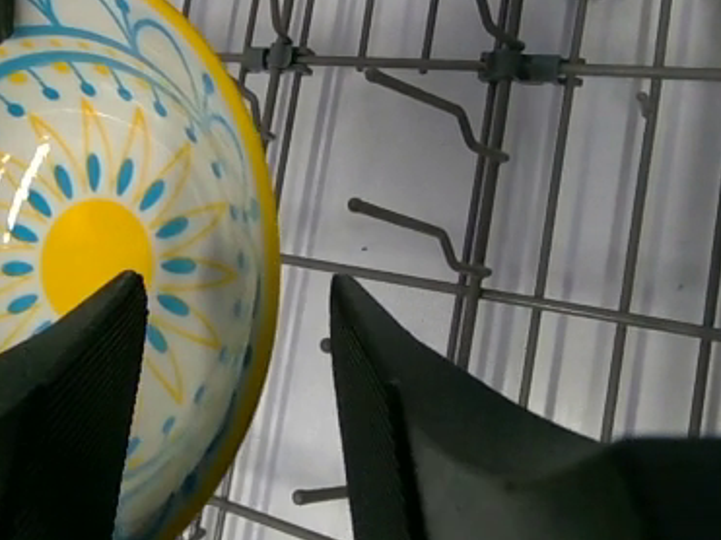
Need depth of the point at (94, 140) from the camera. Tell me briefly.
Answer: I'd say 0.165 meters.
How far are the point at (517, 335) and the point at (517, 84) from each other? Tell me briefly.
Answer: Roughly 0.102 meters in a straight line.
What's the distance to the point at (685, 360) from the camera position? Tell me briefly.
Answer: Around 0.297 meters.
